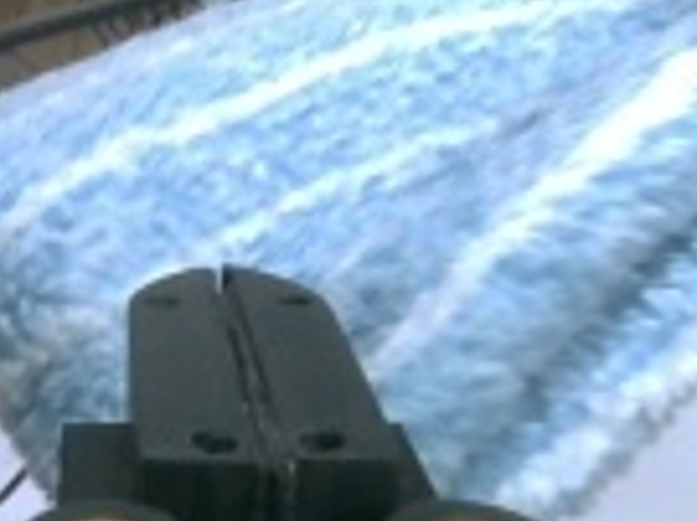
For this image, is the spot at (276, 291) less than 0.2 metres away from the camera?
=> Yes.
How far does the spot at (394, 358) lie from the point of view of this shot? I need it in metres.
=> 0.110 metres.
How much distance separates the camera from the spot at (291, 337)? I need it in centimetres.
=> 9.5 centimetres.
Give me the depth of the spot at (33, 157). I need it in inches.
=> 4.2 inches.
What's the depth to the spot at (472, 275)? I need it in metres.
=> 0.116 metres.
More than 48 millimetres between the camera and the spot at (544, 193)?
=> Yes.
